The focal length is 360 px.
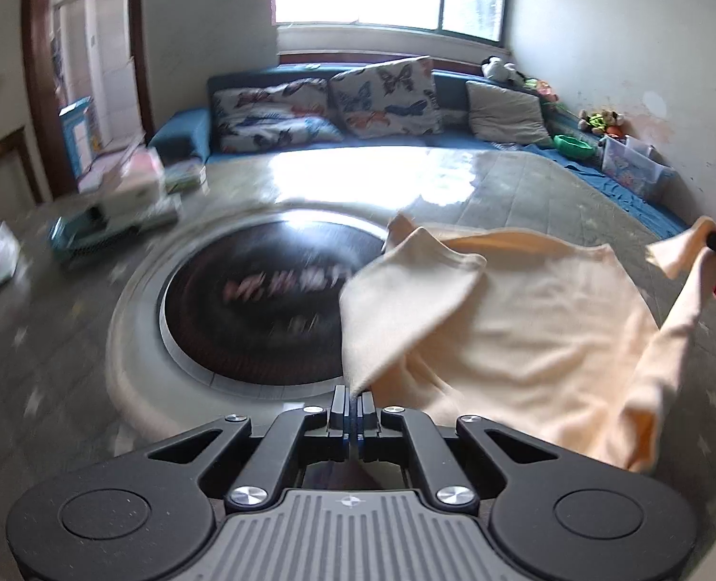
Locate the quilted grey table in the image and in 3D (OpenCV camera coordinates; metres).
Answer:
[516, 188], at (0.255, -0.166, 0.513)

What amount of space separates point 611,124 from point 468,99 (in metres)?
1.001

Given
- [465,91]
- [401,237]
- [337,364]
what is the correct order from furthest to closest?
[465,91]
[401,237]
[337,364]

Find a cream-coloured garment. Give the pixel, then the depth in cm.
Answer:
(531, 335), 26.0 cm

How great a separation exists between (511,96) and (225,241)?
2.348 meters

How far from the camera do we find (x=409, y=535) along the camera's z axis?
0.162ft

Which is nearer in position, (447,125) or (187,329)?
(187,329)

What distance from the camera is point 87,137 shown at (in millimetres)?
2448

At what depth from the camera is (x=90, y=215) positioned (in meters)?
0.362

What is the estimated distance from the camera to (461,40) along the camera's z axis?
2.376m

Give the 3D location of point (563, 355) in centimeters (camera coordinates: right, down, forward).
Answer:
(16.2, 4.9, 24.2)

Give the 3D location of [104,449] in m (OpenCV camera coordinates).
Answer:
(-0.167, 0.102, 0.171)

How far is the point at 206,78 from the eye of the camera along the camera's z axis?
164.5cm

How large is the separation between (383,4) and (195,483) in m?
3.186

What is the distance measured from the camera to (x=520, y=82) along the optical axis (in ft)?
6.719

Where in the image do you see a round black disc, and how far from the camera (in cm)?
[264, 307], 28.6 cm

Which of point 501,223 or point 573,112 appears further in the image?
point 573,112

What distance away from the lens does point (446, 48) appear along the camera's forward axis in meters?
2.393

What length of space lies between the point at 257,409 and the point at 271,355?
4.7 cm

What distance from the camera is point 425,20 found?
2.324m
